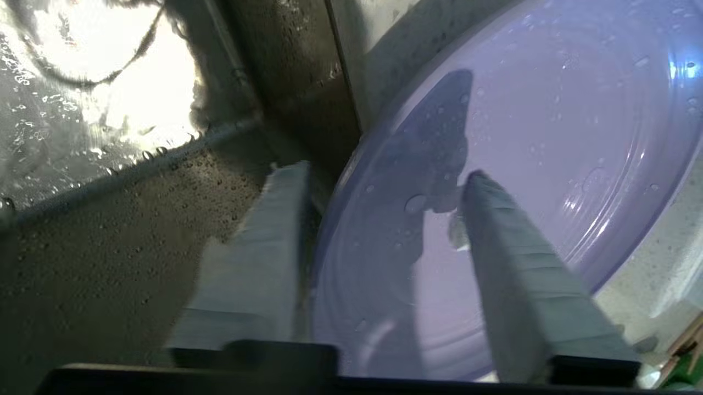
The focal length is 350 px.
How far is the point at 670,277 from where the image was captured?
232mm

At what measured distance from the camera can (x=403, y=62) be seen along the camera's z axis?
116 millimetres

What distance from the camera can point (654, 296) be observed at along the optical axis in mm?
250

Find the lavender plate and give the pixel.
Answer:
(549,148)

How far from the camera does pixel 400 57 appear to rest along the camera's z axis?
0.116m
